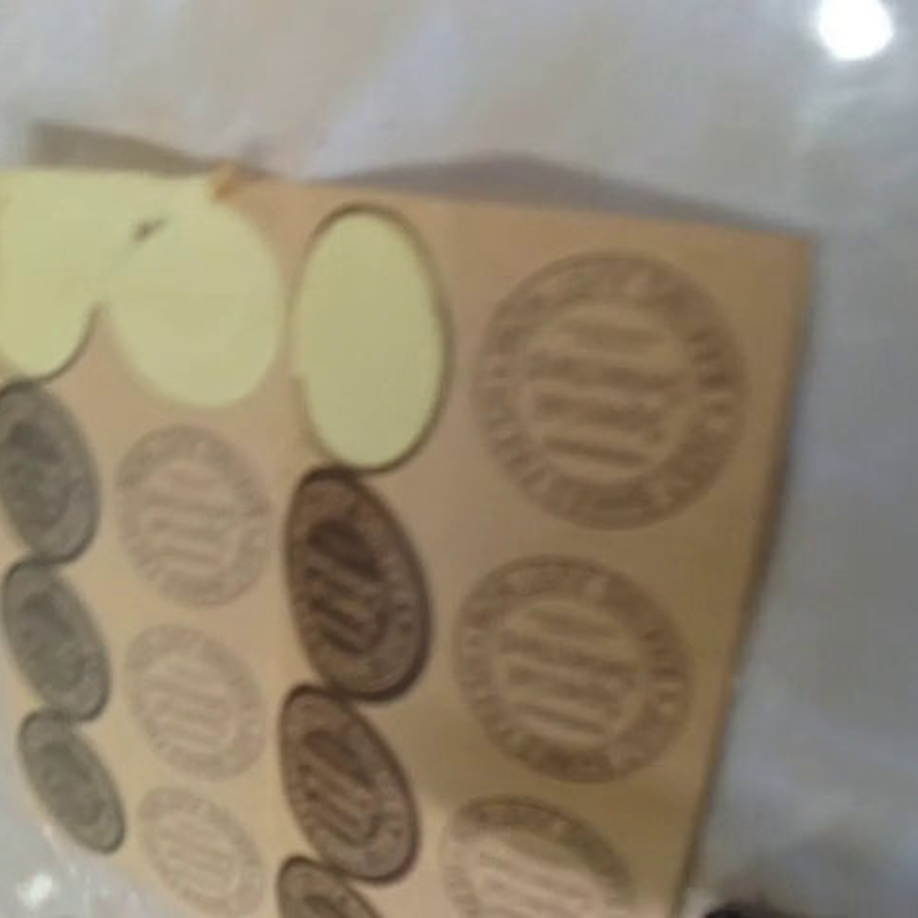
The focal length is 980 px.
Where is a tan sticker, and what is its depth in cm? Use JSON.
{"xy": [194, 697], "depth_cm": 13.9}
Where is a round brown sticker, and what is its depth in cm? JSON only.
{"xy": [611, 377], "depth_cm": 8.8}
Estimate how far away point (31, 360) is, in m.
0.146
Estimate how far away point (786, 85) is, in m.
0.072
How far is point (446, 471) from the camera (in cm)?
10.2
